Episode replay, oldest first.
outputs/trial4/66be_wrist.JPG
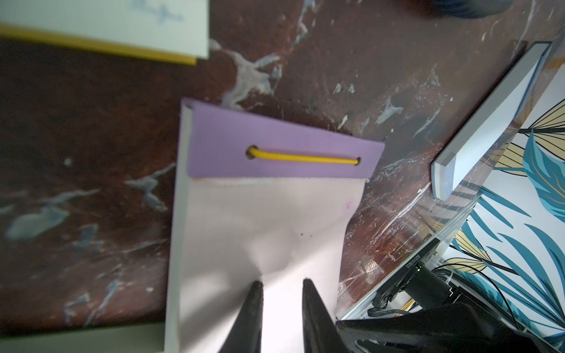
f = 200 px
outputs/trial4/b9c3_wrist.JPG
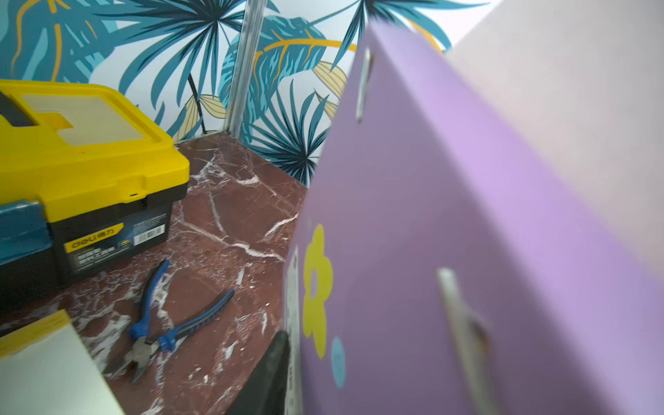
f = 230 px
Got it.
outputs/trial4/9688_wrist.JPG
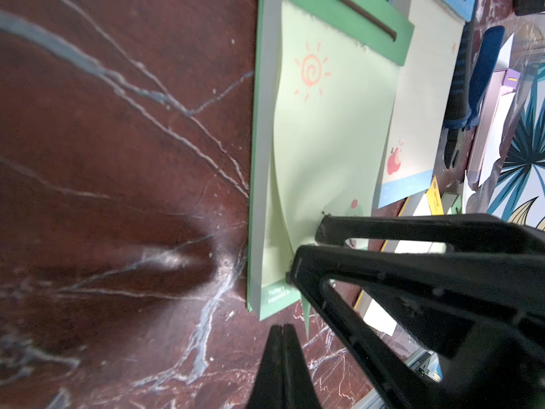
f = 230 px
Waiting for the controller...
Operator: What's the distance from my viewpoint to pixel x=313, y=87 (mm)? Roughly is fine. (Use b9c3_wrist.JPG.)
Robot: 660
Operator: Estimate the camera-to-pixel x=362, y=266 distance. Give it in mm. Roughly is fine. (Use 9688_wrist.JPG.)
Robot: 75
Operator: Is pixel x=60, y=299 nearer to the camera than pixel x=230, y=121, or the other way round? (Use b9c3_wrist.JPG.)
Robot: pixel x=60, y=299
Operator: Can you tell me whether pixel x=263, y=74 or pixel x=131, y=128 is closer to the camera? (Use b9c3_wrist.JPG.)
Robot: pixel x=131, y=128
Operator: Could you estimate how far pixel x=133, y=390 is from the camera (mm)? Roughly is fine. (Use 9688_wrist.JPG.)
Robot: 97
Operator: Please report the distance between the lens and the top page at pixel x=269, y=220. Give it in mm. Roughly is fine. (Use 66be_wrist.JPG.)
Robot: 81
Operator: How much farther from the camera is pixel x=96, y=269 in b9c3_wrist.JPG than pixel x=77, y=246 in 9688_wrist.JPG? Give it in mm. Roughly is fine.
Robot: 235
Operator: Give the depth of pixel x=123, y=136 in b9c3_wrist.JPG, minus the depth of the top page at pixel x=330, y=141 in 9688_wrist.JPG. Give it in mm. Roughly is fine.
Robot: 162
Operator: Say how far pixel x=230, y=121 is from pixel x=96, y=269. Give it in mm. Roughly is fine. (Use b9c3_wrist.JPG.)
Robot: 570
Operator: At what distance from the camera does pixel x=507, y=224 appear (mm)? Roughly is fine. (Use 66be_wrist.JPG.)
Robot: 502
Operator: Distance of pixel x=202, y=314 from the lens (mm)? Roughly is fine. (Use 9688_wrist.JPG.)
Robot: 108
